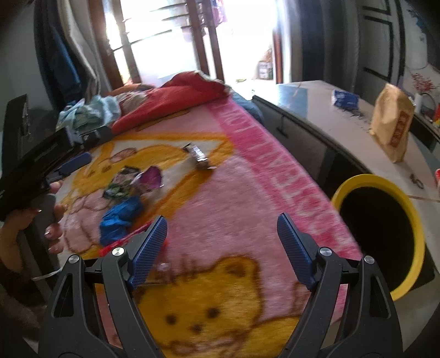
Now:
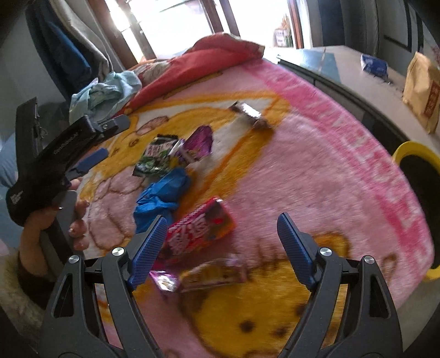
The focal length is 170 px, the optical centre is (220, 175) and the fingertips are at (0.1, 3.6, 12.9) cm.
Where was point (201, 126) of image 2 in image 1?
[151, 166]
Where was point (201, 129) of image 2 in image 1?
[151, 168]
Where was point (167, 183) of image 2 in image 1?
[125, 206]
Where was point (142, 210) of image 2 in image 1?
[105, 225]
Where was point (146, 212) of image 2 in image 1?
[107, 226]
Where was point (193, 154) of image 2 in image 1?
[146, 186]
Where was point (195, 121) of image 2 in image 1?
[156, 156]
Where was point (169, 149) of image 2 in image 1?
[131, 179]
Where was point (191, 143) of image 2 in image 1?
[144, 178]
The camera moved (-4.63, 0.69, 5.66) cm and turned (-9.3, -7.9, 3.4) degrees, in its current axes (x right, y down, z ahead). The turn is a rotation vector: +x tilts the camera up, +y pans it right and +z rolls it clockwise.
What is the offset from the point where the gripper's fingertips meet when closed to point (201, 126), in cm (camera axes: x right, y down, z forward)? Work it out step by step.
In image 1: (151, 166)
Lens distortion: too large to triangulate
Estimated depth ≈ 17.9 cm
Right of the camera = (x - centre x) · depth / focal length = (201 - 220) · 17.9 / 170 = -2.0 cm
Down from the camera = (y - centre y) · depth / focal length = (126 - 175) · 17.9 / 170 = -5.2 cm
From the fingertips = (right, down, depth) - fingertips = (-2.0, -5.2, 17.9) - (0.1, 3.6, 12.9) = (-2.1, -8.8, 5.0) cm
Would closing now pinch that exact spot? no
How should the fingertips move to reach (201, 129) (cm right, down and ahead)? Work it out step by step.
In image 1: (151, 168)
Lens distortion: too large to triangulate
Estimated depth ≈ 18.0 cm
Right of the camera = (x - centre x) · depth / focal length = (201 - 220) · 18.0 / 170 = -2.0 cm
Down from the camera = (y - centre y) · depth / focal length = (129 - 175) · 18.0 / 170 = -4.9 cm
From the fingertips = (right, down, depth) - fingertips = (-2.0, -4.9, 18.0) - (0.1, 3.6, 12.9) = (-2.1, -8.5, 5.1) cm
Would closing now pinch that exact spot? no
